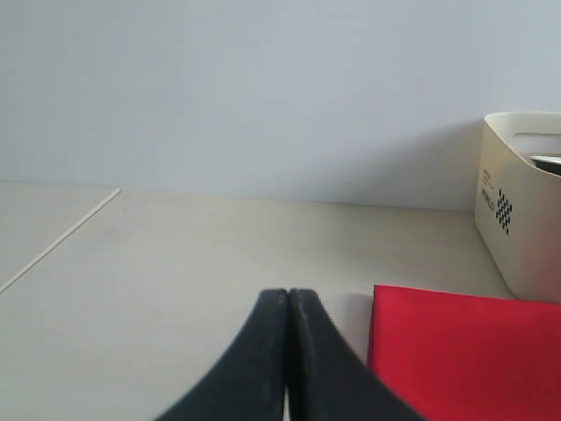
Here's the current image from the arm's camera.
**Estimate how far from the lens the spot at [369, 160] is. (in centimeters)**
Roughly 64.6 centimeters

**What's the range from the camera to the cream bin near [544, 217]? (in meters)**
Roughly 0.434 meters

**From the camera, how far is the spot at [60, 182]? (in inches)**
Roughly 29.1 inches

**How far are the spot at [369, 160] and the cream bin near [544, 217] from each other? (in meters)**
Roughly 0.253 meters

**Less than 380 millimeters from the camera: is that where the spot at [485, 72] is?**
Nope

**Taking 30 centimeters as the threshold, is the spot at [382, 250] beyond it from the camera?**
Yep

